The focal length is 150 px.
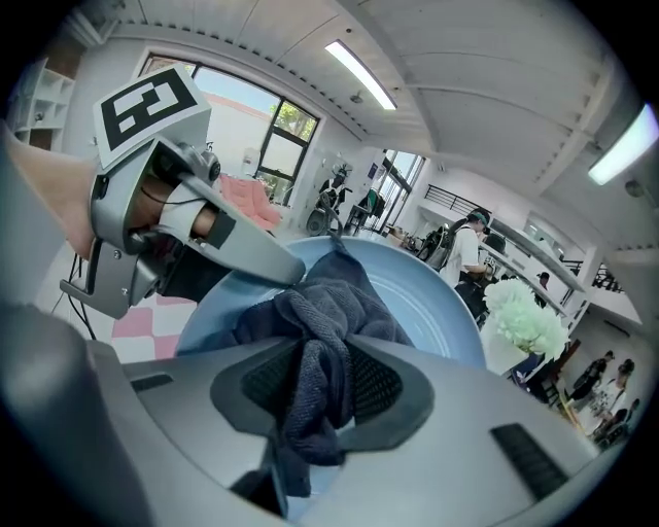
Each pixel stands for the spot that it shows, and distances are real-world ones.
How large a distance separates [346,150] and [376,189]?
5.824 ft

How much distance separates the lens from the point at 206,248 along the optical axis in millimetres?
74

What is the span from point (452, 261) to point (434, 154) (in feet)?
8.20

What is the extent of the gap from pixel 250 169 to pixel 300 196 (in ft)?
3.63

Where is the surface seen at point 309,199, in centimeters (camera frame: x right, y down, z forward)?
(-35.2, -122.0, 299.9)

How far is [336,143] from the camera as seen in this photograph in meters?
3.01

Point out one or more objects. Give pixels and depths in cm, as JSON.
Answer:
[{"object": "dark navy cloth", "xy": [320, 329], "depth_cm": 8.4}]

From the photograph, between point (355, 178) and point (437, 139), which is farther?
point (355, 178)

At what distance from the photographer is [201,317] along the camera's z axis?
0.304ft

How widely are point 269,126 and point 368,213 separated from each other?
129.34 inches

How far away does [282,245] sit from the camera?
0.351ft

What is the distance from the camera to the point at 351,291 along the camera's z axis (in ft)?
0.35

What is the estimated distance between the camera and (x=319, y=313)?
0.09 meters

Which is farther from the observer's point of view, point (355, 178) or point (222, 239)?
point (355, 178)

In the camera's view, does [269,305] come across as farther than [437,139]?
No

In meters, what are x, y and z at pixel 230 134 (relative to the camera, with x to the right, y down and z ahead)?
(-1.653, -2.148, 1.976)

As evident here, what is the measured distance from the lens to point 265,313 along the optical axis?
100 millimetres

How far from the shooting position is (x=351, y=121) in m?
2.83
